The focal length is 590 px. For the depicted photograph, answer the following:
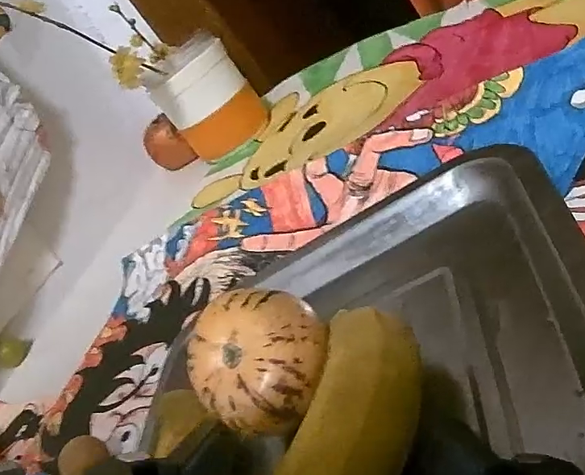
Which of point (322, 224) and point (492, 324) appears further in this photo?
point (322, 224)

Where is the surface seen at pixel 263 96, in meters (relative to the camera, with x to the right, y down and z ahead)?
(-0.030, -0.142, 0.594)

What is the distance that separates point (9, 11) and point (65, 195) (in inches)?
8.18

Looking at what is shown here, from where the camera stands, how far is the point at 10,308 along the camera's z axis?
1.619 ft

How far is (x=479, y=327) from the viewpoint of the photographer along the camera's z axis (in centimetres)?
19.5

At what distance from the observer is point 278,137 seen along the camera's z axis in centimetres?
51.4

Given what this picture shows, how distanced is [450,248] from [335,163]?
4.28 inches

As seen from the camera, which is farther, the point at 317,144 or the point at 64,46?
the point at 64,46

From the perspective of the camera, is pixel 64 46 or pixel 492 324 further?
pixel 64 46

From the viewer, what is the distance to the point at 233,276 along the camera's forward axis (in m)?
0.35

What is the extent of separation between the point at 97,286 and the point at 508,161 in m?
0.38

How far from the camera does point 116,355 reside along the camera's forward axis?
374 millimetres

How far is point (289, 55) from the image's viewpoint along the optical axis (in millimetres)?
648

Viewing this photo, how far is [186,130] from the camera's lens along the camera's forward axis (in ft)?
1.78

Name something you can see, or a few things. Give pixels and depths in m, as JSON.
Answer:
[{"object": "yellow banana", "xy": [334, 458], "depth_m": 0.152}, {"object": "striped melon", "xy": [258, 361], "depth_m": 0.196}, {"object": "tray", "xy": [495, 249], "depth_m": 0.218}]

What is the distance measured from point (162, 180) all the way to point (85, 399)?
1.025ft

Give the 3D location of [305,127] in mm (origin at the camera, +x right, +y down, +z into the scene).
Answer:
(10, -90, 486)

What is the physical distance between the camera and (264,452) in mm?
207
